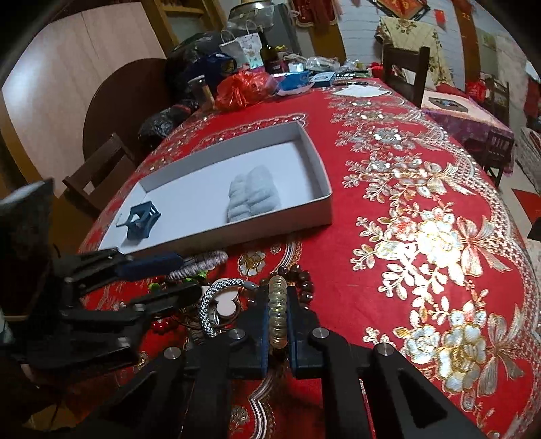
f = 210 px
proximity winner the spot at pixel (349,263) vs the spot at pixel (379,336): The spot at pixel (379,336).
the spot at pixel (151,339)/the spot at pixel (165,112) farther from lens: The spot at pixel (165,112).
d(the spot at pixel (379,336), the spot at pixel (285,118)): 460 millimetres.
